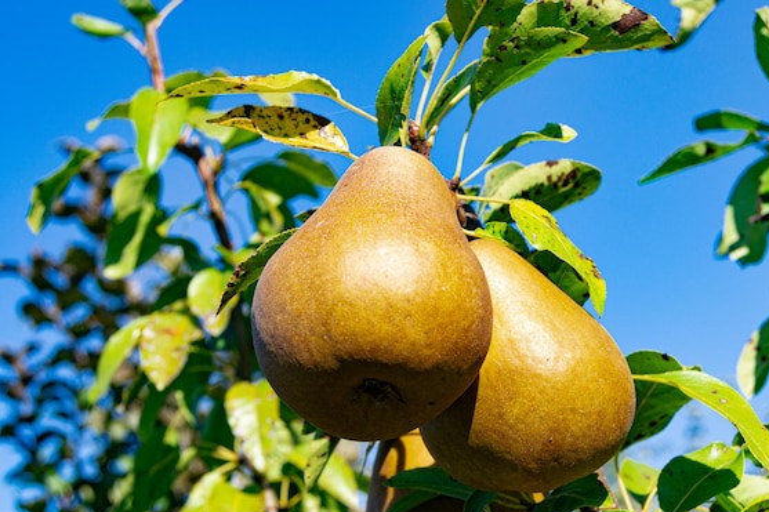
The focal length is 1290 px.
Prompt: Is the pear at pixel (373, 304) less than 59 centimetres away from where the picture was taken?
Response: yes

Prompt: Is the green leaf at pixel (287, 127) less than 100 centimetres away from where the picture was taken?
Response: yes

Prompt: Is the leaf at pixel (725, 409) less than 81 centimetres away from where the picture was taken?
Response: yes

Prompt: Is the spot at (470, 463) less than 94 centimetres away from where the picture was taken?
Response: yes

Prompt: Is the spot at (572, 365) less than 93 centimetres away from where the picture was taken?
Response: yes

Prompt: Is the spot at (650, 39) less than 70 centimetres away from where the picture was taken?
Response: yes

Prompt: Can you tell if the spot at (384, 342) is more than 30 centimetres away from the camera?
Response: yes

